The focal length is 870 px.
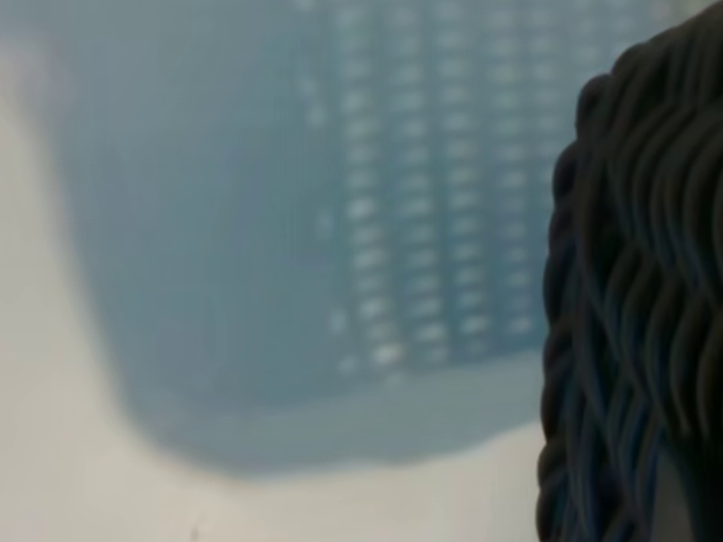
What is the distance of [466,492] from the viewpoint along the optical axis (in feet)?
0.620

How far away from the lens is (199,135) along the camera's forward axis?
0.484 feet

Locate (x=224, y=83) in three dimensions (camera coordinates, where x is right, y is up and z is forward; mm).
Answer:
(-23, 32, 147)

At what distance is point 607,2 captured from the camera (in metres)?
0.169

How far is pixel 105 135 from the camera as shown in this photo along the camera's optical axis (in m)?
0.143

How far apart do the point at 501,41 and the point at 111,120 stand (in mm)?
73

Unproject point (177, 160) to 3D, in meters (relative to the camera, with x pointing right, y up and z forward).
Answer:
(-0.031, 0.019, 0.148)

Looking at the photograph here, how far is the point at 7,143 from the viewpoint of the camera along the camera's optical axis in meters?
0.138

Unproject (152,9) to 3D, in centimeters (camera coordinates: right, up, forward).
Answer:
(-3.4, 4.2, 14.0)

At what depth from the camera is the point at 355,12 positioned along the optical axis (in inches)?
5.95

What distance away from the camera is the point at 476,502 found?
0.191m

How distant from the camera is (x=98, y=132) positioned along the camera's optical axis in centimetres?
14.2

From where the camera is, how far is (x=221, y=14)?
0.470 ft
